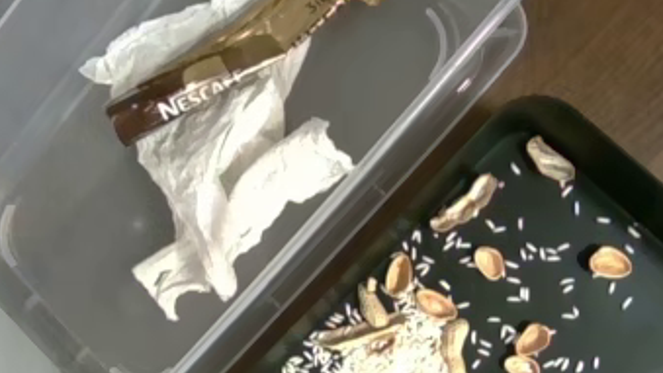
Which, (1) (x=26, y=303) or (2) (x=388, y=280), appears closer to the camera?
(2) (x=388, y=280)

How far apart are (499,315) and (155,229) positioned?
0.647ft

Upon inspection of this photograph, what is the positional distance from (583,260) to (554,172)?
47 mm

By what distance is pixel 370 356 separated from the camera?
1.119 ft

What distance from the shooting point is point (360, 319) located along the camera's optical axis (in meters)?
0.344

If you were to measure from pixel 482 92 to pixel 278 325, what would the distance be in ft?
0.546

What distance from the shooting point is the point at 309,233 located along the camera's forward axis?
0.843ft

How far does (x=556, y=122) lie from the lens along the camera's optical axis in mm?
340

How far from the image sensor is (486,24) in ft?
0.843

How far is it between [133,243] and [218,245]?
0.079m

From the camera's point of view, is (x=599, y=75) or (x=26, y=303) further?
(x=26, y=303)

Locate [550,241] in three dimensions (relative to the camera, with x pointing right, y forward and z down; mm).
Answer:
(111, 336, 29)

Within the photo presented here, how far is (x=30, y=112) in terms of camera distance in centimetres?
36.1

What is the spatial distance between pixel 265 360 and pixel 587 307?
17.1 cm

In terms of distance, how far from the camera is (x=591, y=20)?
34.5 centimetres

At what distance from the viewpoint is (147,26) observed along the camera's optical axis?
368mm

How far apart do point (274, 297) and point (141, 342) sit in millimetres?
85

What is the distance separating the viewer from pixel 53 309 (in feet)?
1.213

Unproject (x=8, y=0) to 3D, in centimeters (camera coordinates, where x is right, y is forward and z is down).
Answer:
(-15.2, 29.3, -8.8)

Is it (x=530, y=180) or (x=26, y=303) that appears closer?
(x=530, y=180)

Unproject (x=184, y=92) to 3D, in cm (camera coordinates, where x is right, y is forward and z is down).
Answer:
(-7.5, 32.2, -4.7)
